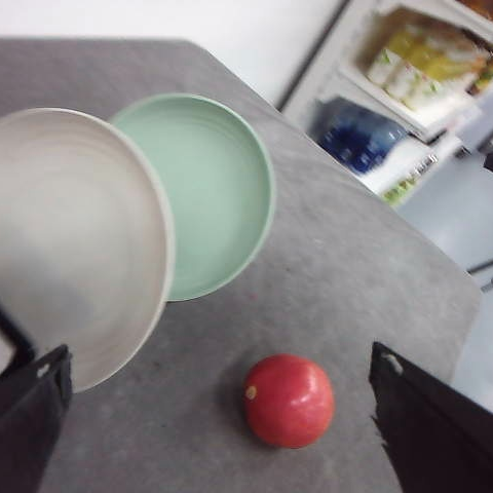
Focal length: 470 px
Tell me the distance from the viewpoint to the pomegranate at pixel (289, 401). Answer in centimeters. Approx. 39.6 cm.
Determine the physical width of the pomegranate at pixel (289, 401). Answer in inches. Approx. 3.2 in.
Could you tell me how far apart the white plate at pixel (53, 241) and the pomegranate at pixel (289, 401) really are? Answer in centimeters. Approx. 23.4 cm.
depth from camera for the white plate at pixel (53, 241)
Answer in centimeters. Approx. 36.7 cm.
